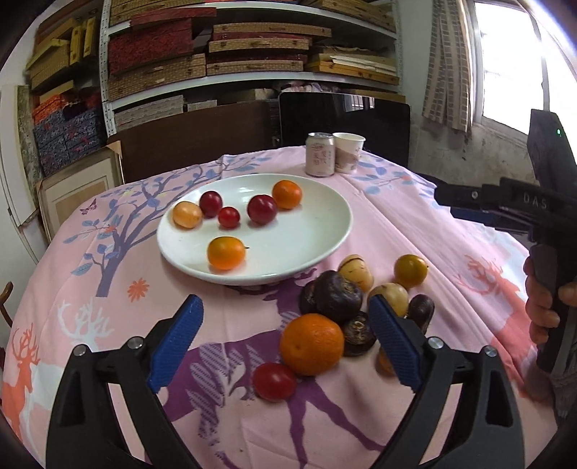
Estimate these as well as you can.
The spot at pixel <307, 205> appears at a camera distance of 34.3 cm.
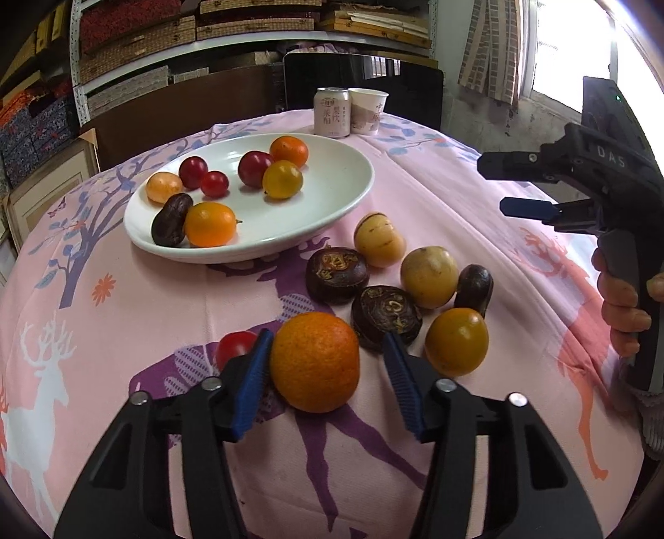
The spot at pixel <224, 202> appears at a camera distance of 23.7 cm.
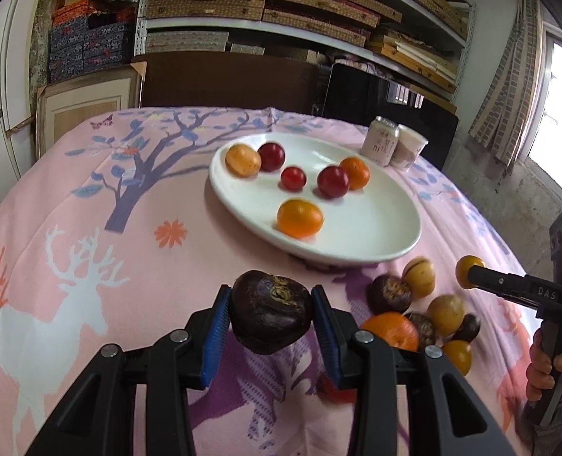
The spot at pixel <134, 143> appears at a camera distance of 31.7 cm.
